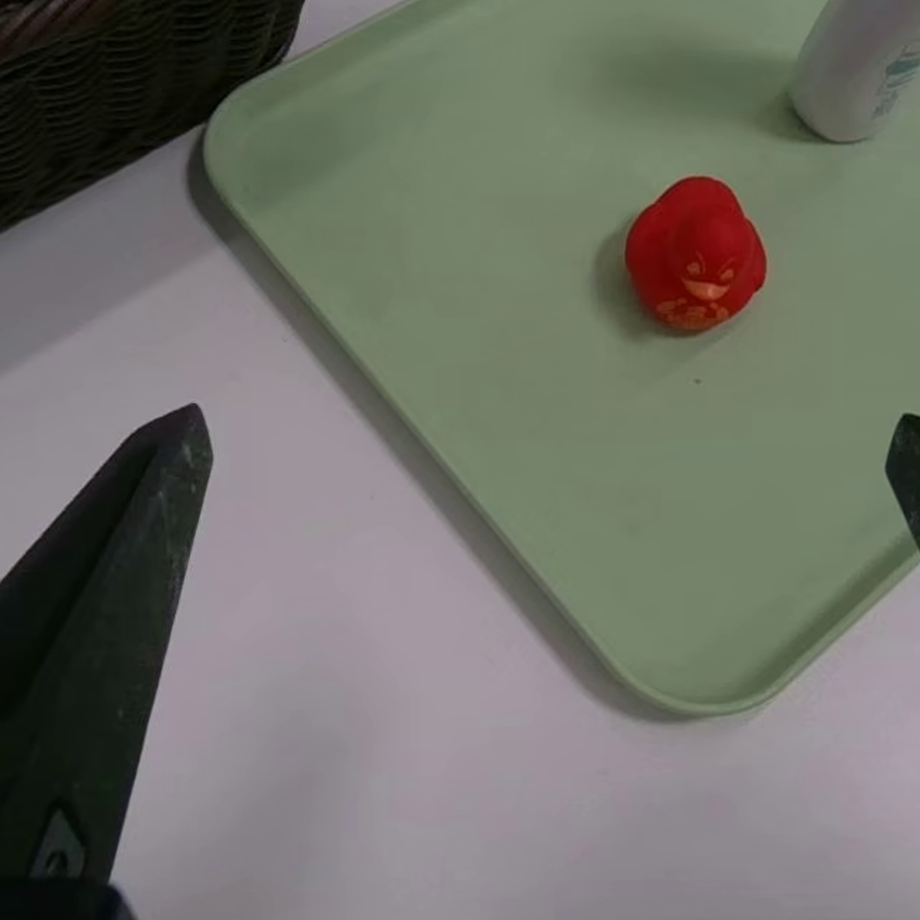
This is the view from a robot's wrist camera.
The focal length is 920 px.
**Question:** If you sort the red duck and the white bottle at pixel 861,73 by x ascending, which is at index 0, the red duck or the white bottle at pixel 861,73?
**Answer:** the red duck

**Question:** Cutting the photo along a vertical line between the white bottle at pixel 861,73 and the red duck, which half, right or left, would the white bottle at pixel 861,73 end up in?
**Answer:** right

